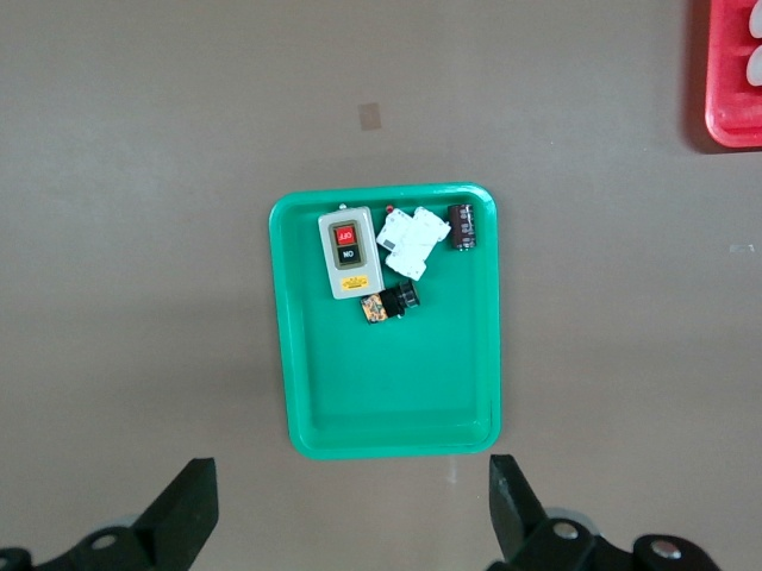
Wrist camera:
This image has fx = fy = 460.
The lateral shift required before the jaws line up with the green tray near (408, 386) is 0.041 meters right.
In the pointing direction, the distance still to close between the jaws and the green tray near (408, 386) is 0.422 meters.
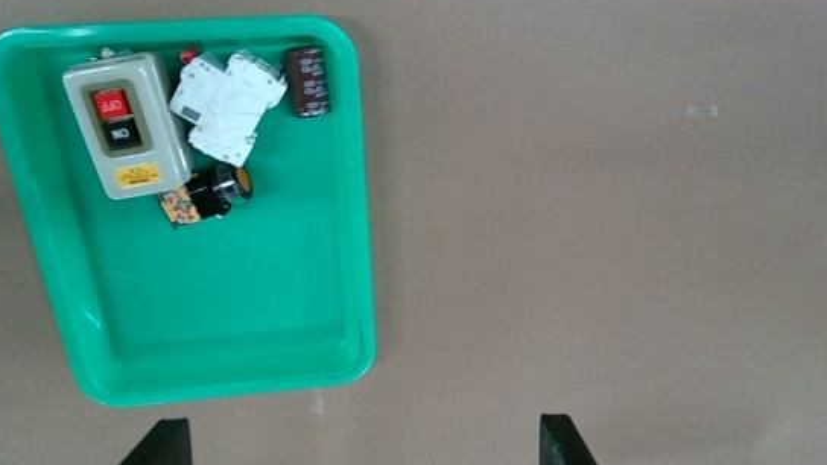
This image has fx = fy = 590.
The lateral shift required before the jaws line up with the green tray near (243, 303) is 0.139 meters left.
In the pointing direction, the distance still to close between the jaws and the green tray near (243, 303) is 0.370 meters.
